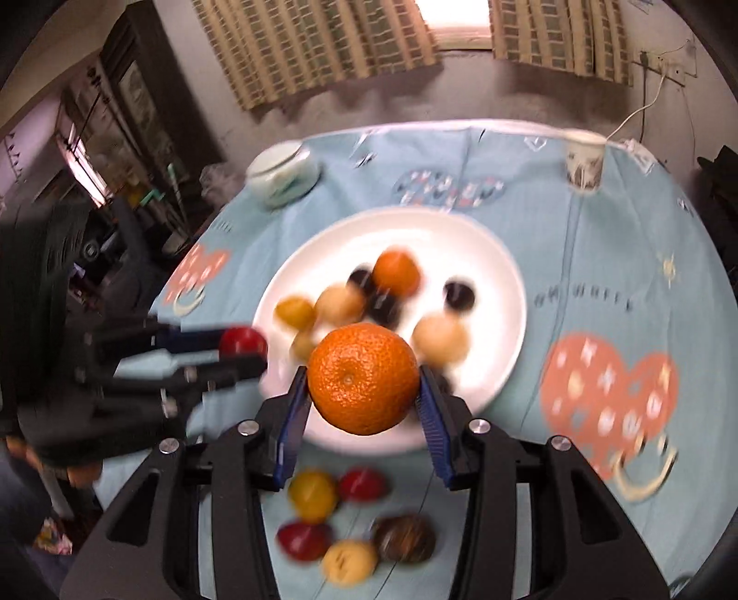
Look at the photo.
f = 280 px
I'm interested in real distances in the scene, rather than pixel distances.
Prompt: Distance between point x=609, y=303 and point x=189, y=320 please
Response: 51.2 centimeters.

Prompt: What's the depth to point x=189, y=320?
Response: 35.3 centimeters.

Prompt: Depth-wise, point x=455, y=291 or point x=554, y=123: which comes first?
Response: Point x=455, y=291.

Prompt: Can you tell how far point x=609, y=303 is from the camera?
Response: 19.8 centimeters.

